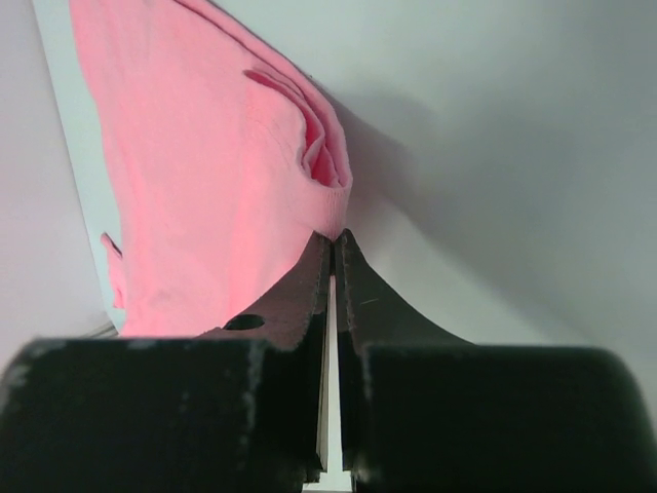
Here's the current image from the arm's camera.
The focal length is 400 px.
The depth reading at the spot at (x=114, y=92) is 0.34 m.
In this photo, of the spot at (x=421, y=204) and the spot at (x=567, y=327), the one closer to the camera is the spot at (x=567, y=327).
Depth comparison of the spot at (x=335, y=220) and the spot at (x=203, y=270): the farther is the spot at (x=203, y=270).
